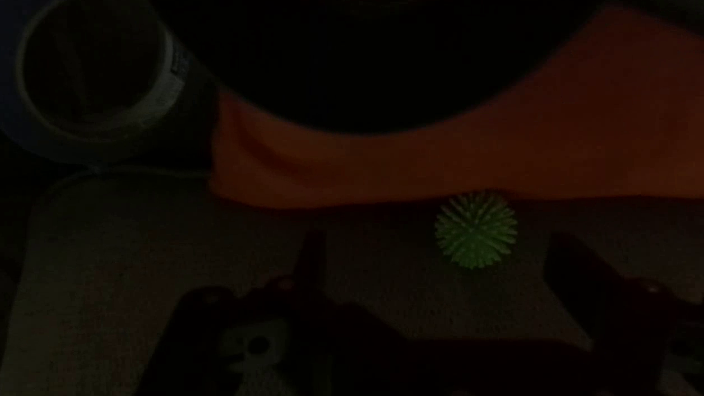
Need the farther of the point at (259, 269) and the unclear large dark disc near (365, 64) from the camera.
point at (259, 269)

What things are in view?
A green spiky ball, an orange cloth-like item, a roll or round container, a large dark rounded shape and dark gripper fingers are in view.

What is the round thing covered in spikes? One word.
Ball

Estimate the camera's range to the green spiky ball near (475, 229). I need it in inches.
7.5

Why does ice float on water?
Ice floats because water expands as it freezes, making ice less dense than liquid water.

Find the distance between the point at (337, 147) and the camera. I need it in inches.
6.4

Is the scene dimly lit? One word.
Yes

